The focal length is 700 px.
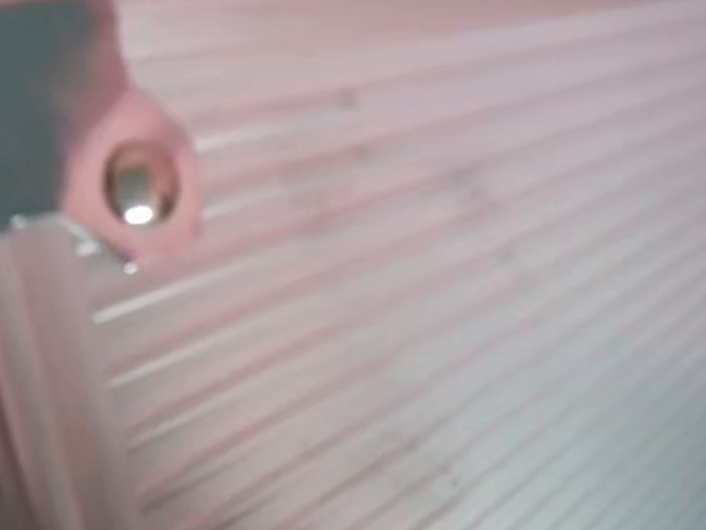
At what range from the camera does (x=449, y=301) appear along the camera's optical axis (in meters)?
0.084

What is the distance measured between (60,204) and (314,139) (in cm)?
2.5

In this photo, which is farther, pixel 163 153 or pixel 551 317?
pixel 551 317

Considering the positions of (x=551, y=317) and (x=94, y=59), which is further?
(x=551, y=317)

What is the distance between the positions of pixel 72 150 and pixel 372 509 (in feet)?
0.161

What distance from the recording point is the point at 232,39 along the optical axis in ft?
0.208

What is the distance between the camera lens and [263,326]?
0.067 m

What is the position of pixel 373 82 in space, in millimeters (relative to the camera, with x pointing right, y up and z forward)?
(1, 17, 74)

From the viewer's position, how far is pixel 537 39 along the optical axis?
95 millimetres

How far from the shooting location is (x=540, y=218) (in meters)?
0.096

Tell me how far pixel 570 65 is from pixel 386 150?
37 millimetres

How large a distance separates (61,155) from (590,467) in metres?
0.089

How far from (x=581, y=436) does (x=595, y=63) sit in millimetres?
49

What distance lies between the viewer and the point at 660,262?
12.3 cm

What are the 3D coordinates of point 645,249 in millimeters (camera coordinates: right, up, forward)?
(45, 2, 119)

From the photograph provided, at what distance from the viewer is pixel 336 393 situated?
74 mm

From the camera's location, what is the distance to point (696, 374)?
0.138 m

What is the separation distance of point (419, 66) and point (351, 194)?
16 millimetres

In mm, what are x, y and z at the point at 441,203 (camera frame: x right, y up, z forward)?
(9, 6, 82)

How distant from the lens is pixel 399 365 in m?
0.079
